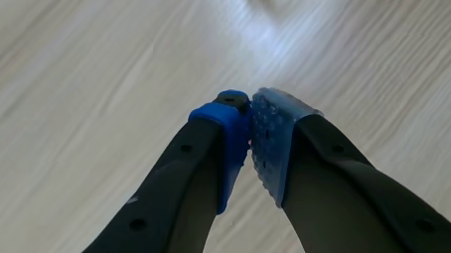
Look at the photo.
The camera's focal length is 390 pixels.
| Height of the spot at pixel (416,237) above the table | 17.5 cm |
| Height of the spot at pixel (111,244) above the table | 18.4 cm |
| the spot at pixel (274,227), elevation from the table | 0.0 cm |
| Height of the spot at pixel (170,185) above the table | 17.0 cm |
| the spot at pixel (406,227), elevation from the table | 17.4 cm |
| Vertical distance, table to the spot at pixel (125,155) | 0.0 cm |
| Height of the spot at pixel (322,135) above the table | 15.1 cm |
